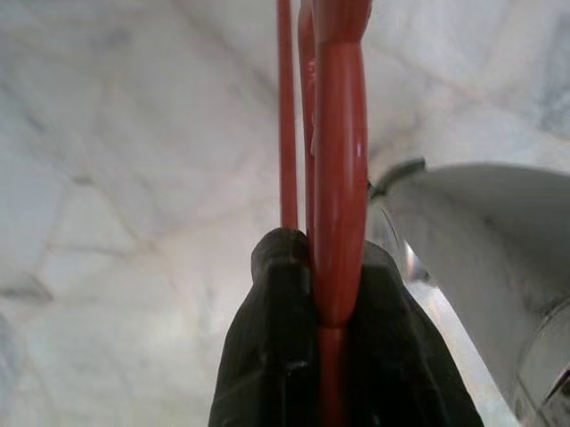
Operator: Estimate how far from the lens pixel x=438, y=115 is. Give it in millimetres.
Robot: The depth is 602mm.
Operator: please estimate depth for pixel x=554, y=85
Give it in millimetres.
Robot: Approximately 596mm.
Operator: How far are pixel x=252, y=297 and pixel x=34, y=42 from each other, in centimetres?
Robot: Estimated: 86cm.
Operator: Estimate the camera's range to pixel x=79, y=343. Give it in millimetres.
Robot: Close to 740mm.
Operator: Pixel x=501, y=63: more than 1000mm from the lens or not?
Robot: Nope.
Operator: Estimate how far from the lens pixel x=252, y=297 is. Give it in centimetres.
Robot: 7cm from the camera.
